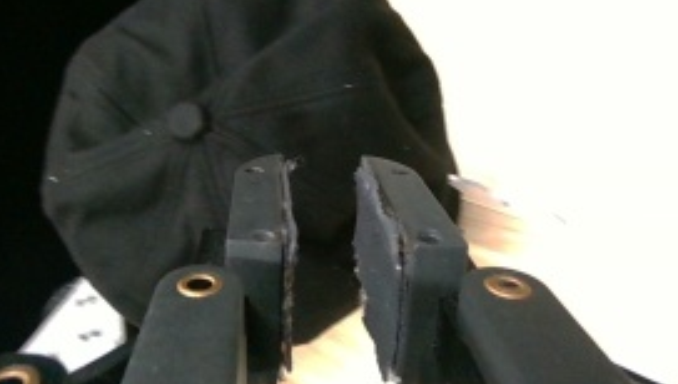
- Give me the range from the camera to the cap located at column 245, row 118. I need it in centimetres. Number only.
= 24.3
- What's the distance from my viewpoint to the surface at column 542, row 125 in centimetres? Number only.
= 40.3
